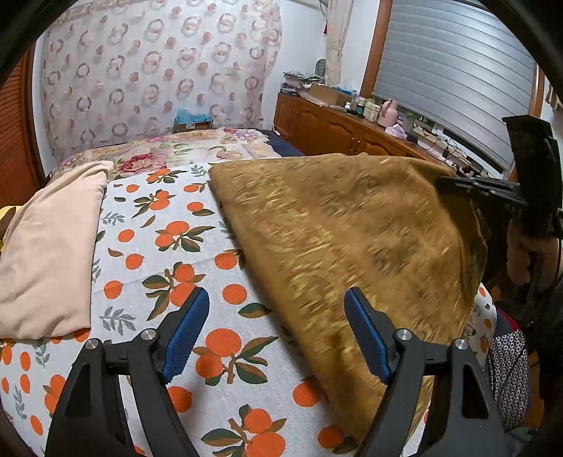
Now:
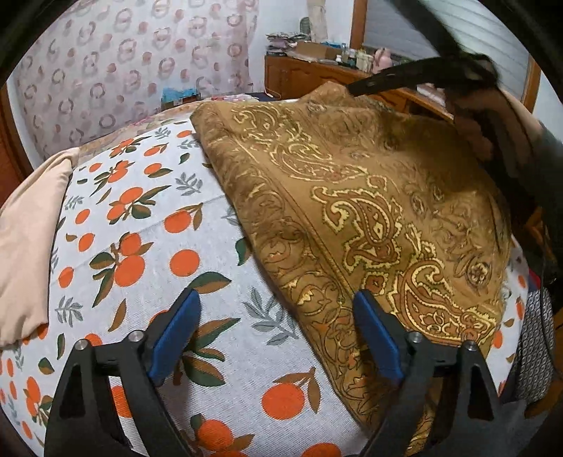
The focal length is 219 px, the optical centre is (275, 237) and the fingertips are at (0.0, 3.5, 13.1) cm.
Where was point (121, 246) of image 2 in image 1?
[175, 273]
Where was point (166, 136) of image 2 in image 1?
[203, 175]
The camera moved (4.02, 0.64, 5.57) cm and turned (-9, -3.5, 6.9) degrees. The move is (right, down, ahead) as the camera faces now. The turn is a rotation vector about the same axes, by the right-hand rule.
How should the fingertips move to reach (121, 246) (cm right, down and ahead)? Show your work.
Same point in image 1: (175, 273)
Lens distortion: too large to triangulate
Depth ≈ 13.7 cm
Right of the camera ≈ -11.9 cm
Down from the camera ≈ 0.7 cm
Offset = (right, down, depth) − fingertips = (-11.9, 0.7, 13.7) − (0.0, 3.5, 13.1) = (-11.9, -2.8, 0.6) cm
Between the fingers? no
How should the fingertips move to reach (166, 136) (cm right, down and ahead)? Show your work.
Same point in image 1: (203, 175)
Lens distortion: too large to triangulate
Depth ≈ 23.1 cm
Right of the camera ≈ -13.9 cm
Down from the camera ≈ -13.0 cm
Offset = (right, down, depth) − fingertips = (-13.9, -13.0, 23.1) − (0.0, 3.5, 13.1) = (-13.9, -16.5, 10.0) cm
Between the fingers? no
